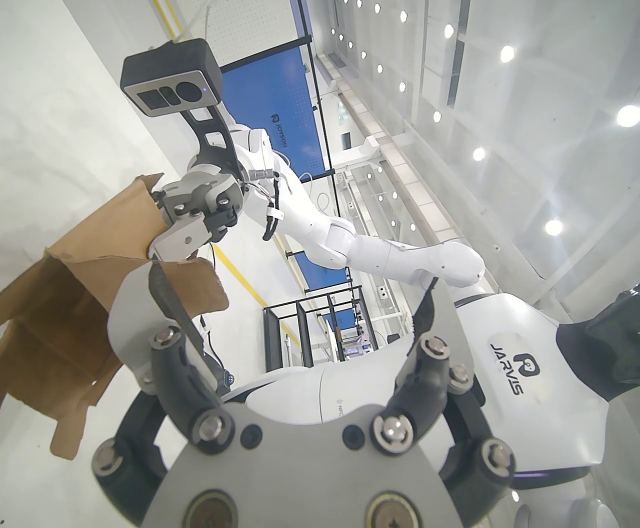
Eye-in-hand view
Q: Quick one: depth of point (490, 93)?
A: 3.58 m
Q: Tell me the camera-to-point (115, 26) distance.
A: 1.26 m
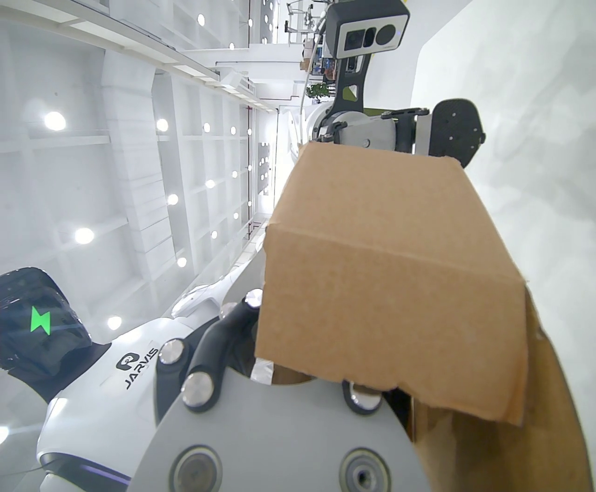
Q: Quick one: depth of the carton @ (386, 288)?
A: 0.06 m
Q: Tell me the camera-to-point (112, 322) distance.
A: 3.66 m
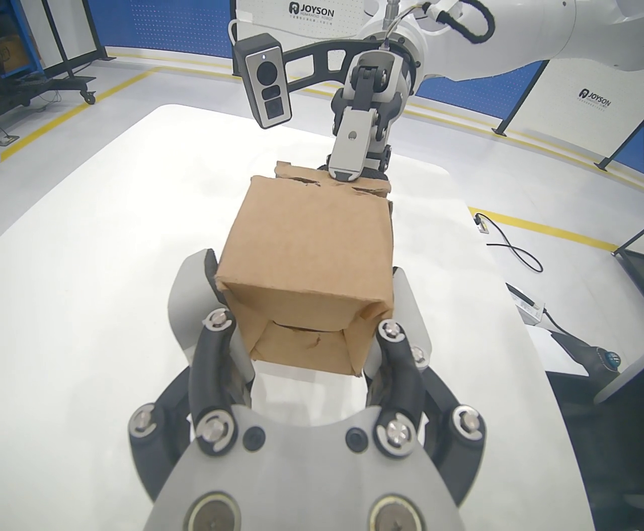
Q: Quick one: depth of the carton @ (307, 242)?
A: 0.10 m
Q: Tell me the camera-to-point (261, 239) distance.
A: 0.10 m
